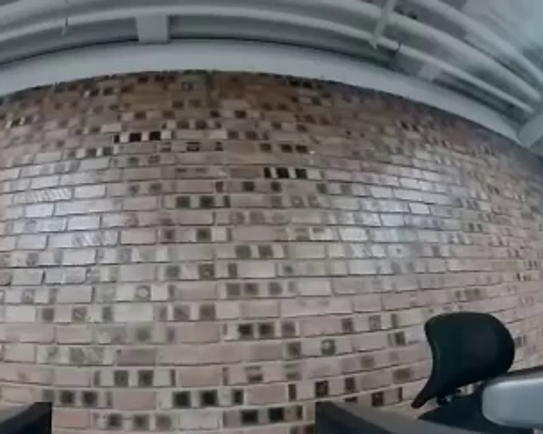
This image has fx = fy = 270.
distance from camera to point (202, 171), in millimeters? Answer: Point (202, 171) sits about 894 mm away.
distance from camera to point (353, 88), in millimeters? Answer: Point (353, 88) sits about 1395 mm away.
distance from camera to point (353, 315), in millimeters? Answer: Point (353, 315) sits about 809 mm away.
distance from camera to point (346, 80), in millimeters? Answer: Point (346, 80) sits about 1396 mm away.
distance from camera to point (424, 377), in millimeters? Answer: Point (424, 377) sits about 790 mm away.
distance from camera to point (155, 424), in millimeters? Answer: Point (155, 424) sits about 497 mm away.
